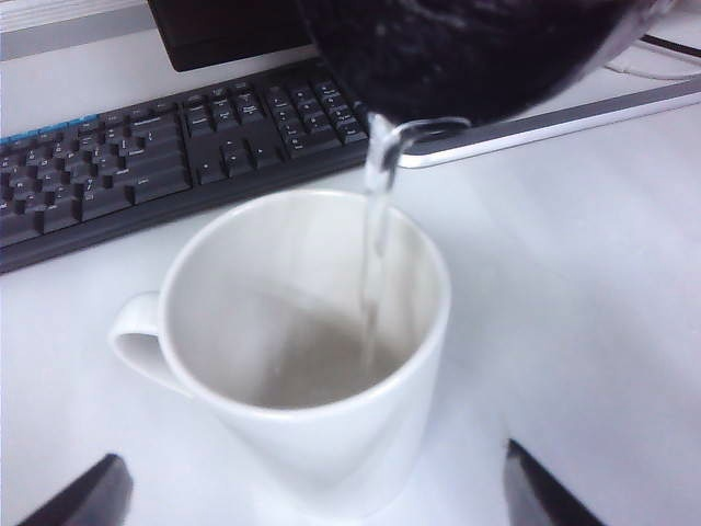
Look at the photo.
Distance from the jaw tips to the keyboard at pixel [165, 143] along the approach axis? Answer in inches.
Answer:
Approximately 11.6 in.
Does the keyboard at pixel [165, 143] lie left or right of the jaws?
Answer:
Left.
